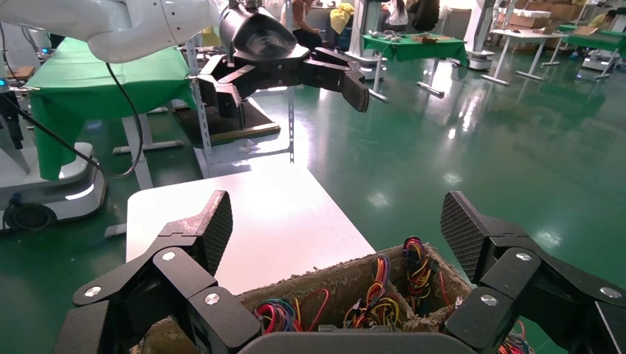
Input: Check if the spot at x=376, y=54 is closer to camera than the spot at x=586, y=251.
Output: no
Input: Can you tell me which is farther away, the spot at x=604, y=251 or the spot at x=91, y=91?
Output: the spot at x=604, y=251
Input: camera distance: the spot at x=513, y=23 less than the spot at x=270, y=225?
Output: no
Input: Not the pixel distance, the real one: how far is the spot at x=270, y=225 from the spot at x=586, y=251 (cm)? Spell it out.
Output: one hundred ninety centimetres
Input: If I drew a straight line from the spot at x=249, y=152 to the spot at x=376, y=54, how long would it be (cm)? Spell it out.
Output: three hundred five centimetres
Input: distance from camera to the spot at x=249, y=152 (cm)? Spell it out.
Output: one hundred seventy-eight centimetres
